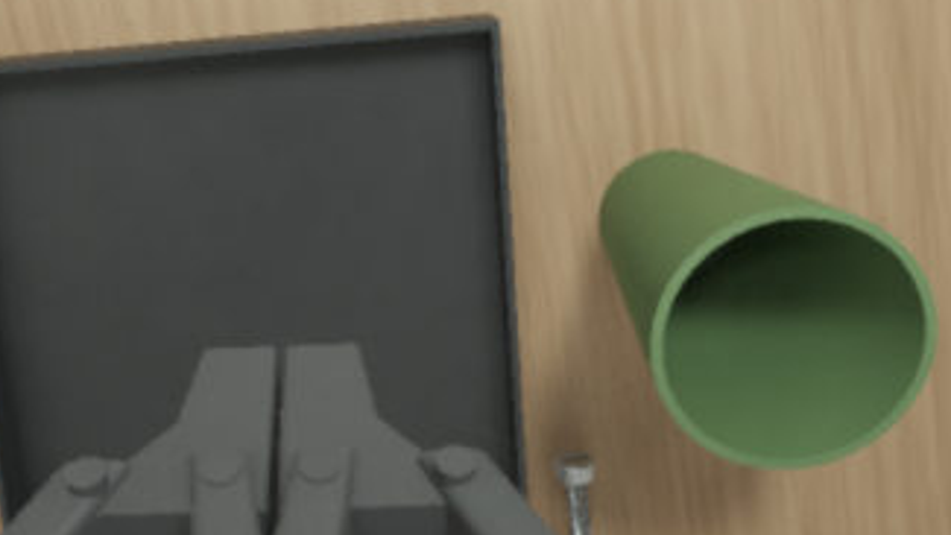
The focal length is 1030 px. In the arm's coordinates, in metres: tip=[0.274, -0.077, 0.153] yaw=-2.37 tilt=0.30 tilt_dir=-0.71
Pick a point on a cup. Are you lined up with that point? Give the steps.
Cup: pixel (765, 311)
Going straight down, the gripper lands at: (335, 92)
Offset right in the picture: about 0.139 m
Offset up in the picture: about -0.070 m
Picture right, in the arm's axes = (cos(yaw), sin(yaw)) = (cos(-2.37), sin(-2.37)) = (-0.717, -0.697)
Picture up, in the arm's axes = (-sin(yaw), cos(yaw)) = (0.697, -0.717)
Move = offset right * picture right + offset up * picture up = 0.139 * (-0.717, -0.697) + (-0.070) * (0.697, -0.717) = (-0.148, -0.047) m
New position = tip + move = (0.274, -0.077) + (-0.148, -0.047) = (0.126, -0.124) m
Length of the move = sqrt((-0.148)^2 + (-0.047)^2) = 0.155 m
Lined up (within 0.02 m)? 0.155 >= 0.02, so no
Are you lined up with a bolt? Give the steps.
Bolt: pixel (574, 480)
Going straight down, the gripper lands at: (335, 92)
Offset right in the picture: about 0.085 m
Offset up in the picture: about -0.148 m
Picture right, in the arm's axes = (cos(yaw), sin(yaw)) = (cos(-2.37), sin(-2.37)) = (-0.717, -0.697)
Picture up, in the arm's axes = (-sin(yaw), cos(yaw)) = (0.697, -0.717)
Move = offset right * picture right + offset up * picture up = 0.085 * (-0.717, -0.697) + (-0.148) * (0.697, -0.717) = (-0.164, 0.047) m
New position = tip + move = (0.274, -0.077) + (-0.164, 0.047) = (0.110, -0.030) m
Length of the move = sqrt((-0.164)^2 + 0.047^2) = 0.171 m
Lined up (within 0.02 m)? 0.171 >= 0.02, so no
